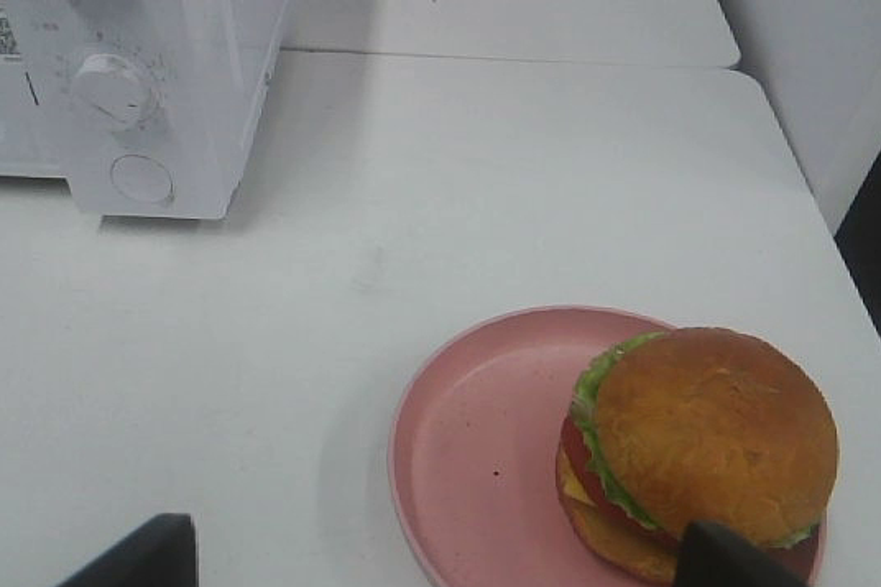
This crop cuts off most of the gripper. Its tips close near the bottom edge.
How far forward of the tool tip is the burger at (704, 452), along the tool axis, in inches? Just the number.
7.3
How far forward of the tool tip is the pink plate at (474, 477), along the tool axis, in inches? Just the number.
10.3
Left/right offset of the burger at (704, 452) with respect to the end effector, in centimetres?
right by 10.7
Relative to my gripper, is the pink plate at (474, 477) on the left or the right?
right
